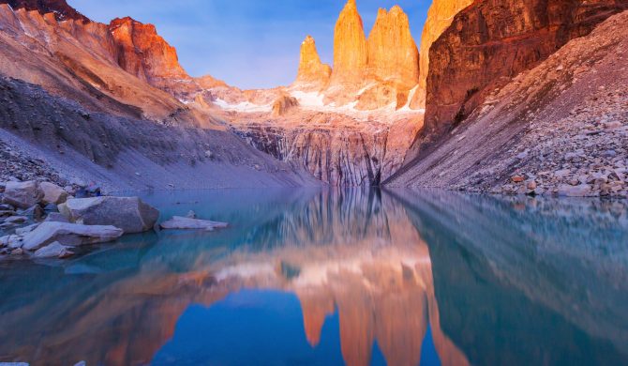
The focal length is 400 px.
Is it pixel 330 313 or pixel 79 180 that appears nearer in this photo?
pixel 330 313

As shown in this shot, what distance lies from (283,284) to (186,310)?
194 centimetres

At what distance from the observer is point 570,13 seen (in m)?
45.9

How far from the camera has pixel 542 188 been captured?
2230 centimetres

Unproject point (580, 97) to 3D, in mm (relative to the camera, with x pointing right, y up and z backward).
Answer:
(19980, 6426, -29984)

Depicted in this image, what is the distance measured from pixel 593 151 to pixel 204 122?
61224 mm

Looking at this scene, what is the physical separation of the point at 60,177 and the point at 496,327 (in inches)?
1216

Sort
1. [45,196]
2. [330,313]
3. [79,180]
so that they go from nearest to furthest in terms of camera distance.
[330,313]
[45,196]
[79,180]

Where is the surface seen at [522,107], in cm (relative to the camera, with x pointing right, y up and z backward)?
(1982, 717, -3803)

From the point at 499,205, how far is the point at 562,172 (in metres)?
6.60

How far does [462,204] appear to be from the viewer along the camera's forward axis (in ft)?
66.5

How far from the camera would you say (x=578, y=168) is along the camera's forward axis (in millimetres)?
21250

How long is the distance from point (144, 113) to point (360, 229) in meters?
58.7

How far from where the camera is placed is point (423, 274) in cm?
732

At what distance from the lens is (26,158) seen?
2727 centimetres

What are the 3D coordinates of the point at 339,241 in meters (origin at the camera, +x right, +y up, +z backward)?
(0.74, -1.69, -11.55)

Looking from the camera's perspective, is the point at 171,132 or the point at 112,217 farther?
the point at 171,132

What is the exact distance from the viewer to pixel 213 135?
66562 mm

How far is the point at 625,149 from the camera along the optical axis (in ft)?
65.4

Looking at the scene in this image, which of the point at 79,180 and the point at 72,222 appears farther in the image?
the point at 79,180

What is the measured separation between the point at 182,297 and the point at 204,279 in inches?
43.7

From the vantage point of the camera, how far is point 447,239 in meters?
10.6

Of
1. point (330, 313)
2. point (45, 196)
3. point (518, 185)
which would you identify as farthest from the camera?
point (518, 185)
